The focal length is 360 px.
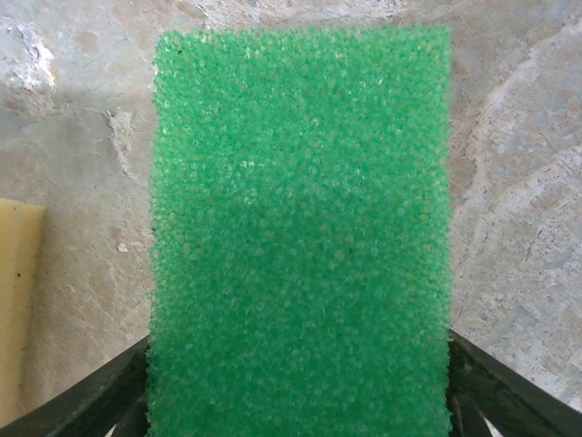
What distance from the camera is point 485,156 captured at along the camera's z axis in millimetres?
119

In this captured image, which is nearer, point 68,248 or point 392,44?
point 392,44

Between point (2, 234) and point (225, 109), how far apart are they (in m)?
0.08

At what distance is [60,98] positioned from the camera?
125 mm

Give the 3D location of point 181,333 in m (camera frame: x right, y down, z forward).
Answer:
(-0.026, 0.026, 0.080)

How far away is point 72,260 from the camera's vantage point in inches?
4.80

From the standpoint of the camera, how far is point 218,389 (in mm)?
79

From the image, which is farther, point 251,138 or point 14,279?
point 14,279

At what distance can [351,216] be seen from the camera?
0.08 m

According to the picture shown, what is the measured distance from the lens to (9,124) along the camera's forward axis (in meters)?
0.12

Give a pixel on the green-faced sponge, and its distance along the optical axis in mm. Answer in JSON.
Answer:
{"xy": [300, 237], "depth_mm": 79}

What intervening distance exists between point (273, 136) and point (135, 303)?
7.9 centimetres

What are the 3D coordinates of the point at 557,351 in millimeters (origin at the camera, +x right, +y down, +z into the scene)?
(87, 44, 116)

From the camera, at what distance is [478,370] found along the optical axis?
78 millimetres

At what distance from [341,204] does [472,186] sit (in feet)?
0.22

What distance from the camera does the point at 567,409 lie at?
0.209 ft

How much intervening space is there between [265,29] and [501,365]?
123 millimetres
